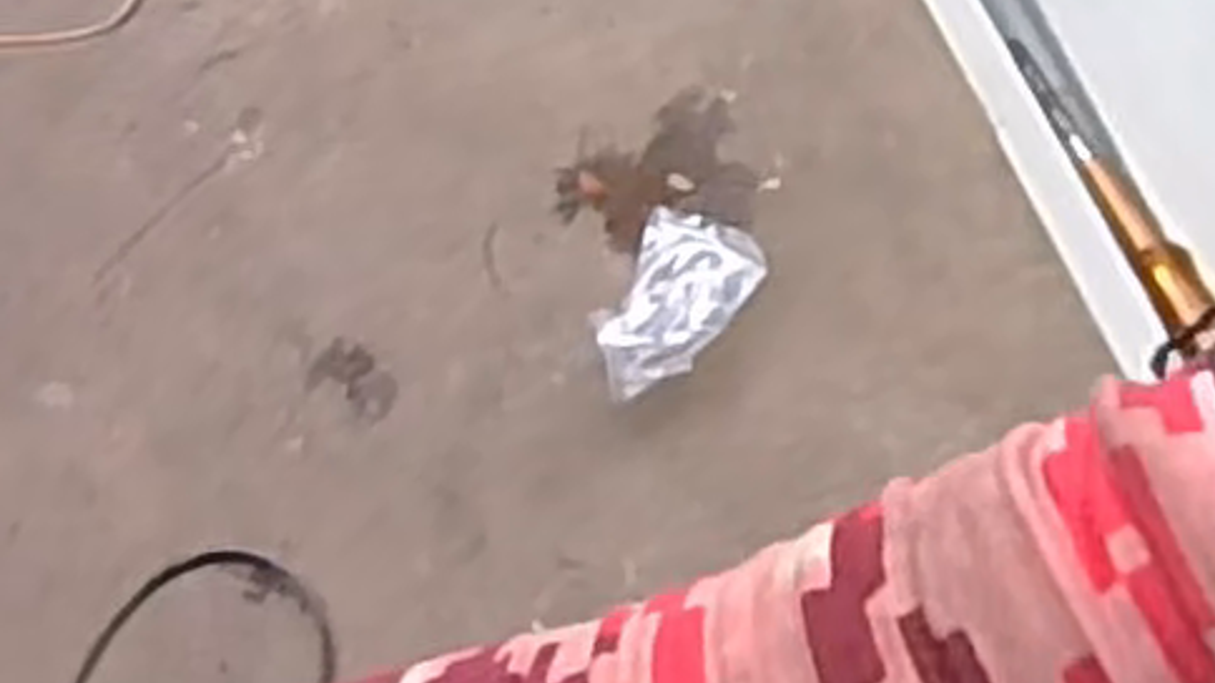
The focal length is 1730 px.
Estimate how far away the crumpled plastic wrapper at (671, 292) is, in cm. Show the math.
Edges: (713, 218), (623, 401)
Real size ≈ 16.0 cm
Size in pixels = sqrt((713 - 623)^2 + (401 - 218)^2) = 204 px
Depth = focal length * real size / size in pixels = 1730 * 16.0 / 204 = 135.7 cm
